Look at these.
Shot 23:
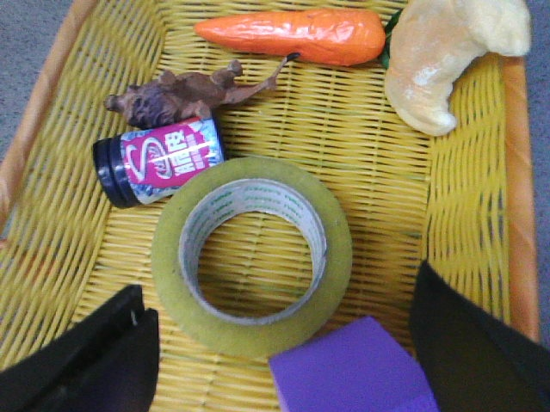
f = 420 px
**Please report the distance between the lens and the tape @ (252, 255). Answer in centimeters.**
28.4

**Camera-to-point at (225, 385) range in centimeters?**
25.5

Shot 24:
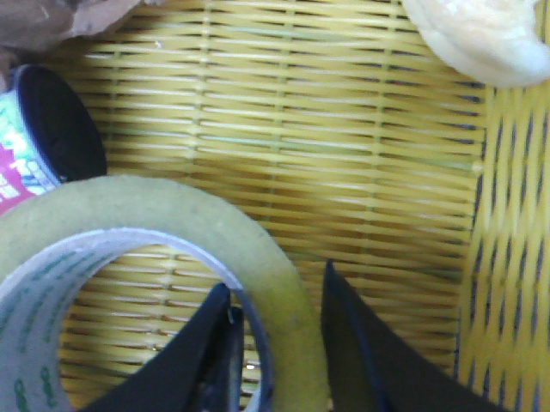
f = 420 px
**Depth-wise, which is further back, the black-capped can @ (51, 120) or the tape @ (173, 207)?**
black-capped can

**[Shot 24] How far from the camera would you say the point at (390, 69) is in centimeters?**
16.3

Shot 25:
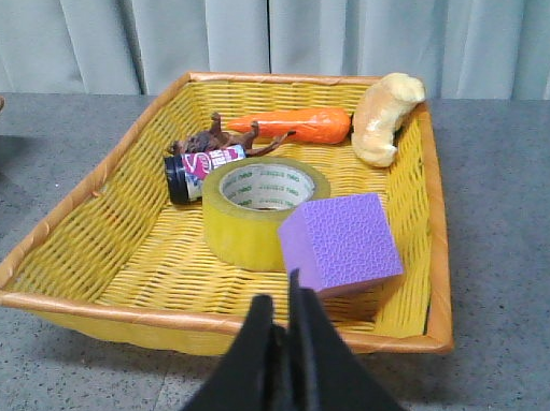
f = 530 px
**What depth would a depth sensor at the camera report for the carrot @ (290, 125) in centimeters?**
60.2

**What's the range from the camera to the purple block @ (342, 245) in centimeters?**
35.5

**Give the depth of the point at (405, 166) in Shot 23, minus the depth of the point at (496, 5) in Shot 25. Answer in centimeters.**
-36.5

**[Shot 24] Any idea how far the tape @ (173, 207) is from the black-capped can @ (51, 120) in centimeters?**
6.1

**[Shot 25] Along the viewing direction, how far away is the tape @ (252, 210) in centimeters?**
41.9

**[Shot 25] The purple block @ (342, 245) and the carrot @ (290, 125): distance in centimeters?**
27.5

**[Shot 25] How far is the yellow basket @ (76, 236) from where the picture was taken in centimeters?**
41.5

